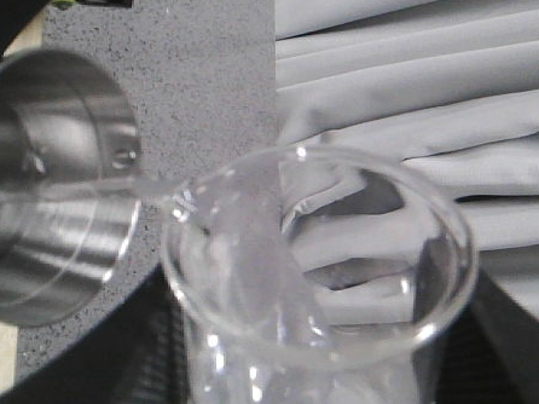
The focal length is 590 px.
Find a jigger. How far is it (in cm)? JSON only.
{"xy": [45, 122], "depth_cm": 10.9}
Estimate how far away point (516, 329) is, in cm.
8.2
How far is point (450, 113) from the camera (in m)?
0.55
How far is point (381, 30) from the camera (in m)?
0.62
